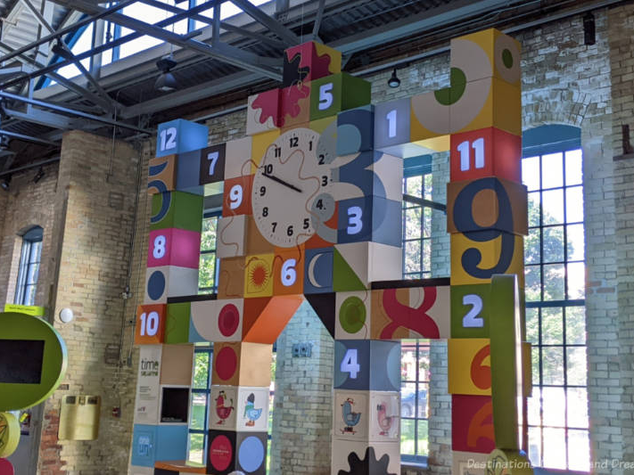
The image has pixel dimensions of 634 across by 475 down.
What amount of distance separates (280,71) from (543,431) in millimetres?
5587

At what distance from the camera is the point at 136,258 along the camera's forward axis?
1332 centimetres

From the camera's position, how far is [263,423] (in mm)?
7571

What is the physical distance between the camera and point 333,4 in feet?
30.3

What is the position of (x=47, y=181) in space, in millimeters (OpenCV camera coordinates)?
(-5555, -1159, 15378)

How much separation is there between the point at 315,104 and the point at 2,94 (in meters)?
6.58

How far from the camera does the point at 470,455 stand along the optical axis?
5.55 metres

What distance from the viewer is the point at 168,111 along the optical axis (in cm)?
1315

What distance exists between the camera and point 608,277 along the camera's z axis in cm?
769

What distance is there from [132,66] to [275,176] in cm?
573

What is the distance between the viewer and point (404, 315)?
6173mm

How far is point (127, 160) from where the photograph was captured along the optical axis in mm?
13649

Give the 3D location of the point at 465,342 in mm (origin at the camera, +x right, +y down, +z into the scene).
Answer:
(1133, 805, 5726)

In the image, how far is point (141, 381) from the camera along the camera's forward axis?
8323mm

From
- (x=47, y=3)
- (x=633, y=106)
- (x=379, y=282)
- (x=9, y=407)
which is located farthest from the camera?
(x=47, y=3)

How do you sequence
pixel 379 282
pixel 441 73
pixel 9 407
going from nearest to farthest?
pixel 9 407, pixel 379 282, pixel 441 73

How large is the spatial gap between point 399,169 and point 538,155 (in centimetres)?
295

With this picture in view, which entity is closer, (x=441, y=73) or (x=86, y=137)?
(x=441, y=73)

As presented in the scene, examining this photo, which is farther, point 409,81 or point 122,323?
point 122,323

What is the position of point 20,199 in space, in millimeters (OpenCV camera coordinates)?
(-6414, -828, 16099)

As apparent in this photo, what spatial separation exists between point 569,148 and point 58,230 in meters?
8.55

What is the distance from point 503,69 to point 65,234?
29.2ft

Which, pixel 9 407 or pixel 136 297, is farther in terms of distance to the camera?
pixel 136 297
